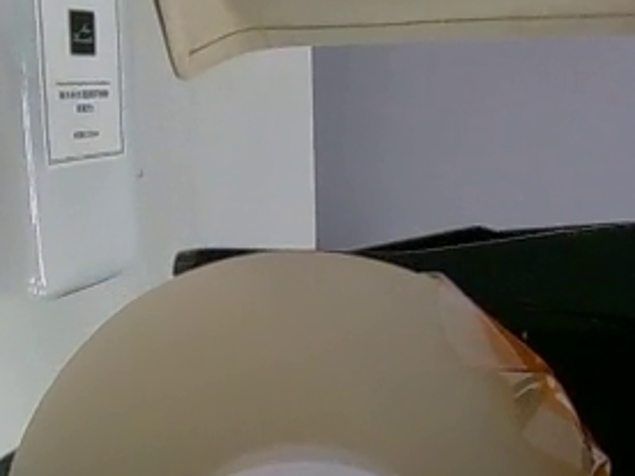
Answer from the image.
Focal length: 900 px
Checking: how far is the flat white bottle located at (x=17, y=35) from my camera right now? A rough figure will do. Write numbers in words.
Thirty centimetres.
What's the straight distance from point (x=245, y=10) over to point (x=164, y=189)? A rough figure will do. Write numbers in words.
Ten centimetres.
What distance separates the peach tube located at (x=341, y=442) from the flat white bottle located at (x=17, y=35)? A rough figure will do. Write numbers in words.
Twenty-four centimetres.
